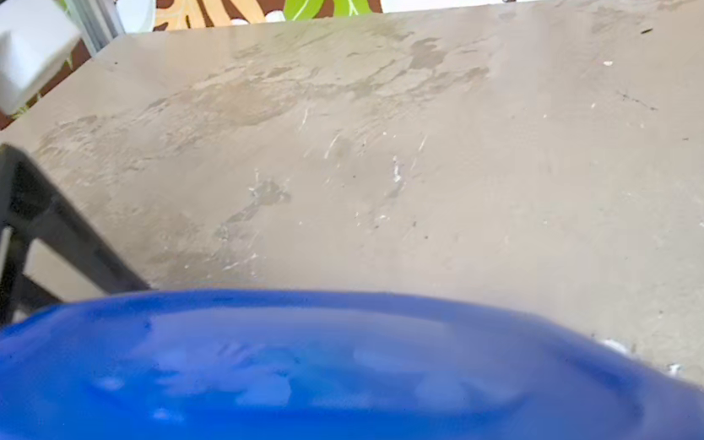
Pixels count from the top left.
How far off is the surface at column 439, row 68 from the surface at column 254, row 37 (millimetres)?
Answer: around 215 millimetres
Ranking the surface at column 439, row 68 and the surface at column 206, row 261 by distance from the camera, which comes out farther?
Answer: the surface at column 439, row 68
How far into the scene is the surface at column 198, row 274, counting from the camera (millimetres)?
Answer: around 326 millimetres
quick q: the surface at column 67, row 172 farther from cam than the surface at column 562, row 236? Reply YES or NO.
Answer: YES
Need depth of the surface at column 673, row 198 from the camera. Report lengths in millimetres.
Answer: around 298 millimetres
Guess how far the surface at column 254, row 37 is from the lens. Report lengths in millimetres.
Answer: around 582 millimetres
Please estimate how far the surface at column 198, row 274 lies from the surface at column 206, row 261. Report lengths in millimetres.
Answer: around 10 millimetres
